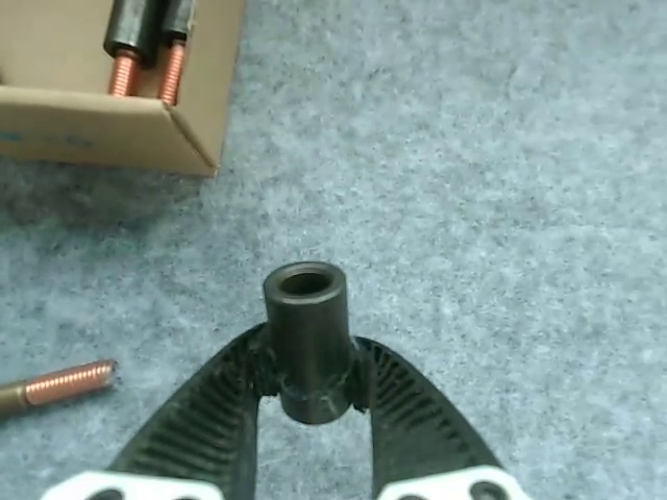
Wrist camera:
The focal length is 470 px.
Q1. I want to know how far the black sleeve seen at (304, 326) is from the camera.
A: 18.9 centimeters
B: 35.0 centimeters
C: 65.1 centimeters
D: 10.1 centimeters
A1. D: 10.1 centimeters

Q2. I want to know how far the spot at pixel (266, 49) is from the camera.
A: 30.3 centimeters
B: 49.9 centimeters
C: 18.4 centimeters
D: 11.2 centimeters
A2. C: 18.4 centimeters

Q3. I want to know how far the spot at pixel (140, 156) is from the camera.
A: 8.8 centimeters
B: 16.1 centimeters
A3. B: 16.1 centimeters

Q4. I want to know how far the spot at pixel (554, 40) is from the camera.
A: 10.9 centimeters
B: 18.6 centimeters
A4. B: 18.6 centimeters

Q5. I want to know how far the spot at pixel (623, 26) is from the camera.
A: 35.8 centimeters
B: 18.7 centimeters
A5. B: 18.7 centimeters

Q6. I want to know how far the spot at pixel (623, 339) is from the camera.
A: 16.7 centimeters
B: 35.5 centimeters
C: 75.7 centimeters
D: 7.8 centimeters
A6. A: 16.7 centimeters

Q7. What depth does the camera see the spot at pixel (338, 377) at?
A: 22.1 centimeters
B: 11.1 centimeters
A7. B: 11.1 centimeters

